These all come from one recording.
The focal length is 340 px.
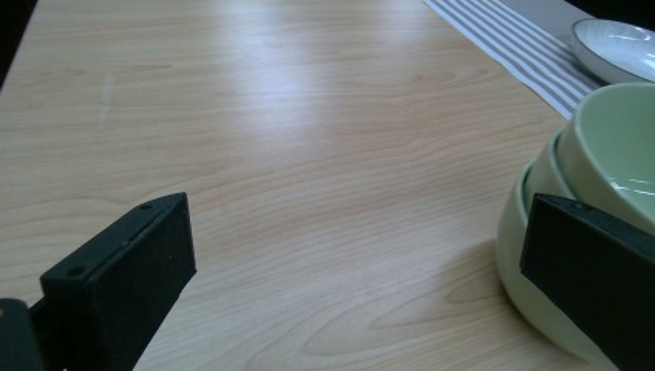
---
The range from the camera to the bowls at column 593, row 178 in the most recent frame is twelve centimetres.
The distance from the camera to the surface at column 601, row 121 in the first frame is eighteen centimetres.
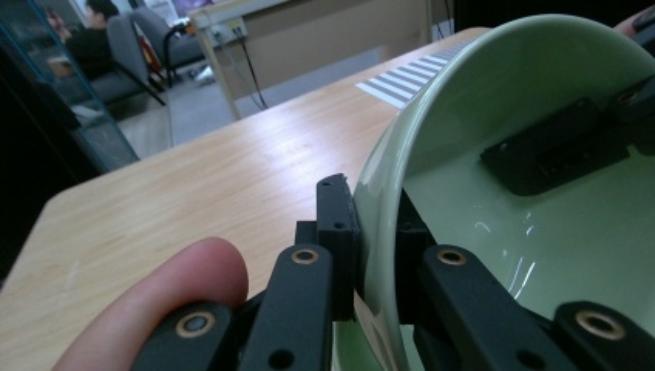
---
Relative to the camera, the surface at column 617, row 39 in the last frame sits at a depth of ten centimetres.
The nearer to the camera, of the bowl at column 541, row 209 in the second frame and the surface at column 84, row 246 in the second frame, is the bowl at column 541, row 209 in the second frame.
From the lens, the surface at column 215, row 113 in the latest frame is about two hundred thirty-seven centimetres away.
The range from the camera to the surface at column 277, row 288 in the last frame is six centimetres.
